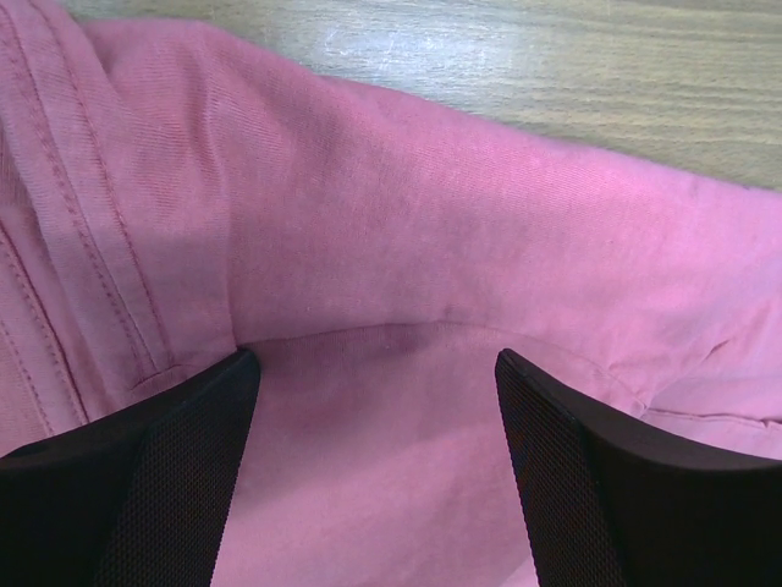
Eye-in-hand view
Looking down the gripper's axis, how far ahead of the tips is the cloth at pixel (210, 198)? 0.7 inches
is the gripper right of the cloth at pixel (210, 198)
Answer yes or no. Yes
